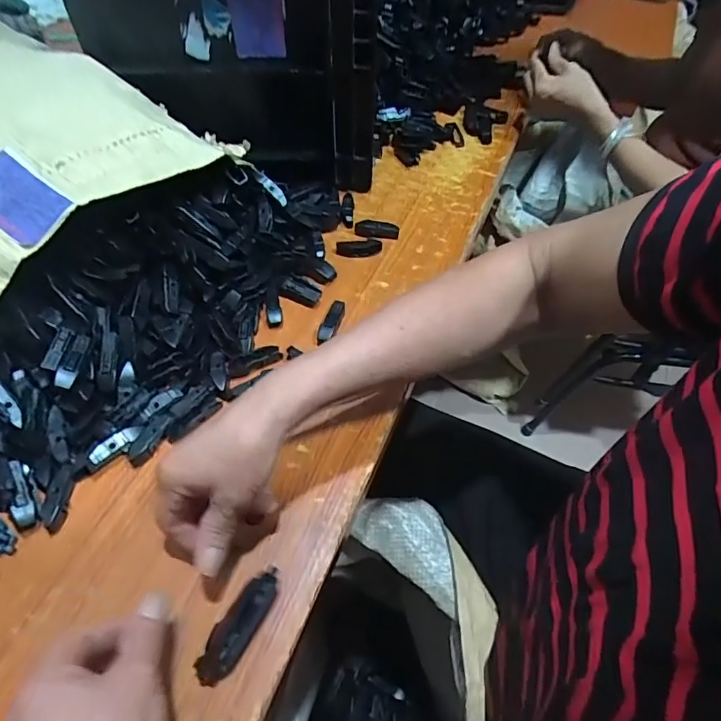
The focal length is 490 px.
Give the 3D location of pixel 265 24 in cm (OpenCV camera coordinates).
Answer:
(-9.7, -34.4, 49.9)

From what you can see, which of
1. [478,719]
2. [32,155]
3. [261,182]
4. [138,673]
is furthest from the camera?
[261,182]

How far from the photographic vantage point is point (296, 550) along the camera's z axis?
0.38 metres

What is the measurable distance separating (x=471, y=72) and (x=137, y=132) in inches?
23.28

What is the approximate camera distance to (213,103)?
0.55 m

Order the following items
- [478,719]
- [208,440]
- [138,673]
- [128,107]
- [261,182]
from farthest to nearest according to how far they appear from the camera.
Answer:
[261,182] → [128,107] → [478,719] → [208,440] → [138,673]

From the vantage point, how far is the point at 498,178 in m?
0.66

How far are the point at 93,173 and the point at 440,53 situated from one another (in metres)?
0.61

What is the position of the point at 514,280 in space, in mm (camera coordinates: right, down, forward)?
(105, -54, 332)

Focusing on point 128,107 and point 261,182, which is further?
point 261,182

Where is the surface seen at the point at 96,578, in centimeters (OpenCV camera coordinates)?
(-19.6, 16.2, 36.2)

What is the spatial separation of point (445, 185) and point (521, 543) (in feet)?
1.46

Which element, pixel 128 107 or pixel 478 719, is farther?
pixel 128 107

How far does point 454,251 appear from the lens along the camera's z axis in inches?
22.68

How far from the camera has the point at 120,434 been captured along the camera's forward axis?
41.3 centimetres

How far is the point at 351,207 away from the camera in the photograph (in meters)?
0.60

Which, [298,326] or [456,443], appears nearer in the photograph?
[298,326]

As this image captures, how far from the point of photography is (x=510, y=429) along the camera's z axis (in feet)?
3.58

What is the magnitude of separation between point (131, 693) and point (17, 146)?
0.43 m

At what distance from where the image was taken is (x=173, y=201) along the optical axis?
49.9 centimetres

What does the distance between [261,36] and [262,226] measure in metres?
0.19

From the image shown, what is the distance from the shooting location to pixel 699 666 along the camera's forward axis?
20.4 cm

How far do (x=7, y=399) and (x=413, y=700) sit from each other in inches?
24.95
